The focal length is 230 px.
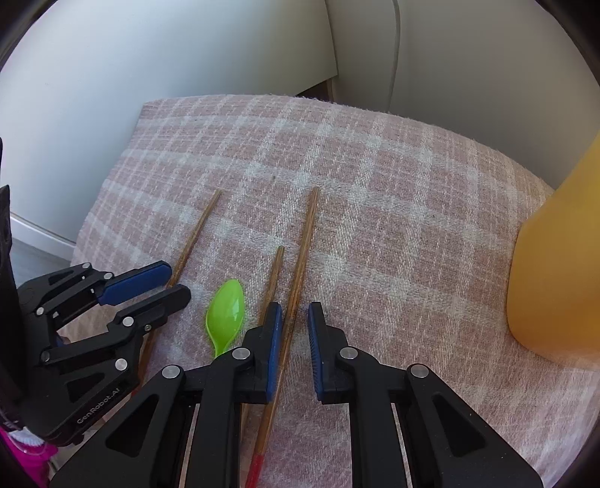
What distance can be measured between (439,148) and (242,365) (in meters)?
0.178

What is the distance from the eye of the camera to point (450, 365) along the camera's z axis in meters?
0.095

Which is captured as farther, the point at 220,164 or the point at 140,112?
the point at 140,112

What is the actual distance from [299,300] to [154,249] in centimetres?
12.1

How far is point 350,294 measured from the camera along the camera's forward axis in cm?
12.0

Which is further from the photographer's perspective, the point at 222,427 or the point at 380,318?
the point at 380,318

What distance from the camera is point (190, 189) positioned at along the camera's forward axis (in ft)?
0.545

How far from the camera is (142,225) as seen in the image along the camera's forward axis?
6.66 inches

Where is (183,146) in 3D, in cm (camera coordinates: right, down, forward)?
(-10.6, -9.9, 18.6)

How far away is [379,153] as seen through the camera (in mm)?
140

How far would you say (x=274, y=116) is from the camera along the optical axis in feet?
0.558

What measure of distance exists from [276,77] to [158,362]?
41.9 centimetres

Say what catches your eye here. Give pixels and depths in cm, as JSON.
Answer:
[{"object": "glossy green spoon", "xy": [226, 314], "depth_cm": 12.4}]

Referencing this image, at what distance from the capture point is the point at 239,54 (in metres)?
0.242

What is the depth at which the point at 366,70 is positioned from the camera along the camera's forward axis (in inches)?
11.34

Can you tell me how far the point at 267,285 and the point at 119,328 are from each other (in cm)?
9.1

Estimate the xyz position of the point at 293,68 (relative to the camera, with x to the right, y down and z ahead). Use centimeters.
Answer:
(-0.4, -31.4, 30.9)

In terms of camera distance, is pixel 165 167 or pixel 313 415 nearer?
pixel 313 415
